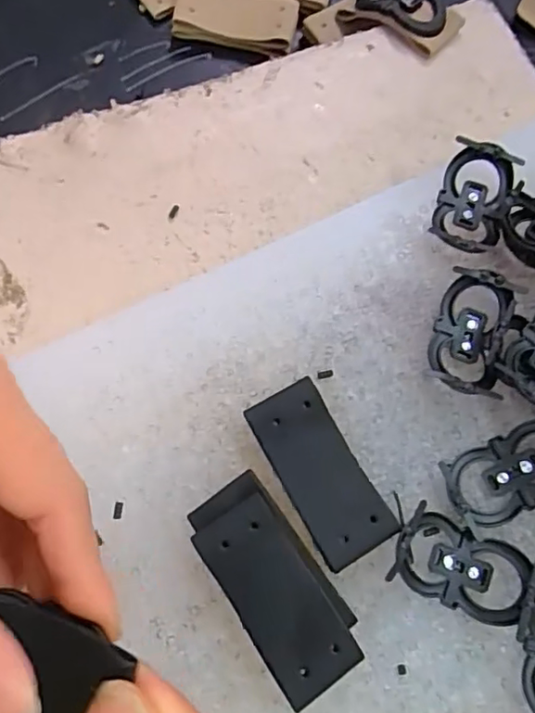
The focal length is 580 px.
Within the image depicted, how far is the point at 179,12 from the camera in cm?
30.1

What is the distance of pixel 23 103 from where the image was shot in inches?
11.47

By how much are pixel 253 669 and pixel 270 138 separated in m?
0.217

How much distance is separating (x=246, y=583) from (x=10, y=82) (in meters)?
0.270

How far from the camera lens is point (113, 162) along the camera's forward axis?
0.842 ft

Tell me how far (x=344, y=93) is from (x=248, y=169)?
2.59 inches

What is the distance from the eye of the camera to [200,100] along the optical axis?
0.893 feet

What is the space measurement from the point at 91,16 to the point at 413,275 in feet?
0.741

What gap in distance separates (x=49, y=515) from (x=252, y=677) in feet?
0.301

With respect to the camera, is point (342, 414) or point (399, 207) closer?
point (342, 414)

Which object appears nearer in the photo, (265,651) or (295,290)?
(265,651)

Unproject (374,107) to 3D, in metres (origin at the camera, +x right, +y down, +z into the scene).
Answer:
(0.051, -0.120, 0.281)

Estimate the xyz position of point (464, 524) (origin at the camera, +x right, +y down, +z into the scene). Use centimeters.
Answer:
(6.8, 5.8, 20.0)

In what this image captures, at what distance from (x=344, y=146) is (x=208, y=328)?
4.69 inches

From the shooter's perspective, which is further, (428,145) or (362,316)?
(428,145)

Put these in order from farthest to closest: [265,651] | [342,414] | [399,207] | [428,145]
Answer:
[428,145] > [399,207] > [342,414] > [265,651]

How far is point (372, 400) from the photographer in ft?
0.703

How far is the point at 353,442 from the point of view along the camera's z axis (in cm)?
21.0

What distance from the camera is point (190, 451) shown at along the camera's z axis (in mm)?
203

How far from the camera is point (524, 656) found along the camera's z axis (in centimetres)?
19.2

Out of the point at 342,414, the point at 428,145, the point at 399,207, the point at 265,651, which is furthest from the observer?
the point at 428,145

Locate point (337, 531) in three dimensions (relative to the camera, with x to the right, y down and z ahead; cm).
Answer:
(2.3, 5.8, 19.1)

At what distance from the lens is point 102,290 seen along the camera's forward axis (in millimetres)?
241
